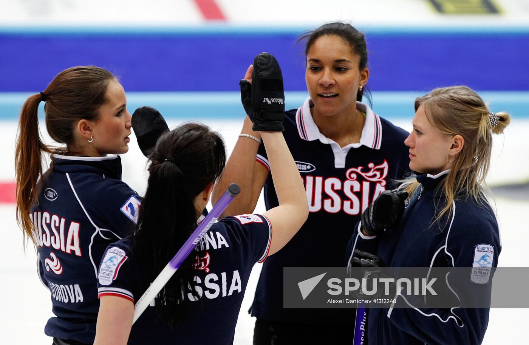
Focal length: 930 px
How wide is the black glove on hand at (x=264, y=95) from the gripper's point of view?
Answer:
0.12 m
How far away does the dark blue sleeve at (x=116, y=274) sit from the point where this was shot?
Answer:
2.30 m
How long is the ponytail at (x=176, y=211), as best you can tell?
Answer:
0.50 m
Can the hand, opened 0.06 m, get around the purple and white broom shaft at (x=185, y=251)? Return a boolean.
Answer:
True
how far away is the purple and white broom shaft at (x=185, y=251) from the black glove on hand at (x=264, y=95)
Answer:
0.54 m
